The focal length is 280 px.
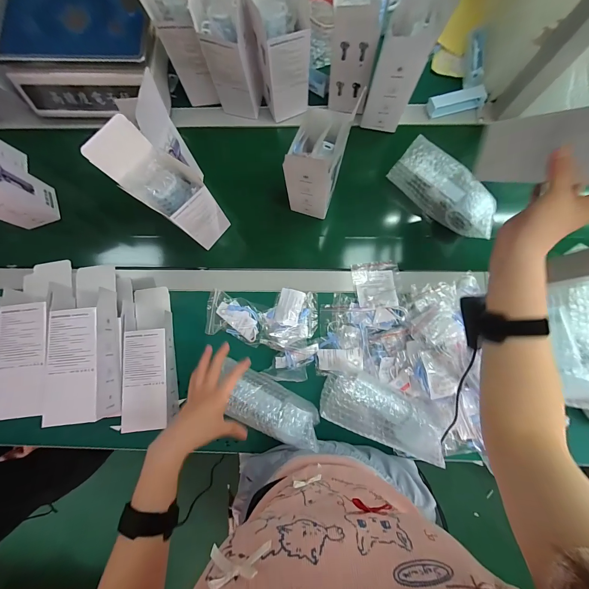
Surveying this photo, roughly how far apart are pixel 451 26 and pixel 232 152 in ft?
1.763

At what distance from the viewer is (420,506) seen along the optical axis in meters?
0.392

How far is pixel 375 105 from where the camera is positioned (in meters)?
0.504

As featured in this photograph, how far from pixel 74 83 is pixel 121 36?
0.426 feet

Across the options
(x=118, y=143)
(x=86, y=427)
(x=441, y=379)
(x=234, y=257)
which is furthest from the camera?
(x=234, y=257)

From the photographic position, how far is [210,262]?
824mm

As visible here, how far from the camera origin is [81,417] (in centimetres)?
38.4

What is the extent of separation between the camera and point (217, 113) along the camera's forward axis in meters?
0.584

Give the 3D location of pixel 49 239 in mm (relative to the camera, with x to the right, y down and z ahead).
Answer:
(-599, -134, 682)

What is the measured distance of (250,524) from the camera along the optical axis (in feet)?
0.761

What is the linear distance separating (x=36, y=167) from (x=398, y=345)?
2.730 ft

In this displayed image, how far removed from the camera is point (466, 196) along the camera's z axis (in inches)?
19.46

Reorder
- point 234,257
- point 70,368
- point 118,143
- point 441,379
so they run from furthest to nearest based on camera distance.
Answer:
point 234,257
point 441,379
point 70,368
point 118,143

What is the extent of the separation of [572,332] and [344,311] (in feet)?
1.120

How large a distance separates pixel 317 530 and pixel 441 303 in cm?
40.1

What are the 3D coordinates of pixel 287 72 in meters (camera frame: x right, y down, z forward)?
(-0.012, -0.376, 0.472)

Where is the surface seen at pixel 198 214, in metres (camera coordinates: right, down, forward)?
(-0.154, -0.130, 0.450)

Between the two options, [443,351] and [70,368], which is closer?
[70,368]

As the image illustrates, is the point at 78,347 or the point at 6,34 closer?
the point at 78,347

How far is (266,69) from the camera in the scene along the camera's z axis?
1.571ft

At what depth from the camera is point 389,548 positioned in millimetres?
204

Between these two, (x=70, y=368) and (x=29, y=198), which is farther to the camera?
(x=29, y=198)

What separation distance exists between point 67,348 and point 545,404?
596 mm
